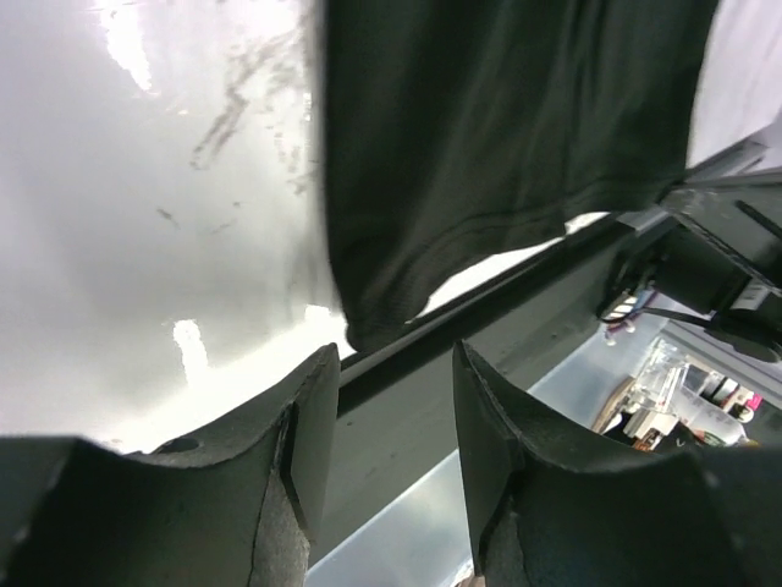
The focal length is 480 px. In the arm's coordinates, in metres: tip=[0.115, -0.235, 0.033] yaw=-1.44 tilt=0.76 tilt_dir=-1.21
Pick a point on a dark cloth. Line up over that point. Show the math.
Dark cloth: at (493, 121)
Where the gripper would land: (337, 310)
Gap right in the image ≈ 0.066 m
Gap up in the image ≈ 0.051 m
Image right, in the arm's axes = (cos(yaw), sin(yaw)) = (cos(-1.44), sin(-1.44)) = (0.130, -0.991)
Image up, in the arm's axes = (-sin(yaw), cos(yaw)) = (0.991, 0.130)
Move = gap right * image right + gap up * image up = 0.066 * (0.130, -0.991) + 0.051 * (0.991, 0.130) = (0.059, -0.059) m
Goal = tip + move = (0.115, -0.235) + (0.059, -0.059) = (0.174, -0.294) m
Length of the move = sqrt(0.059^2 + (-0.059)^2) = 0.083 m
Lined up before moving (within 0.02 m)? 0.083 >= 0.02, so no
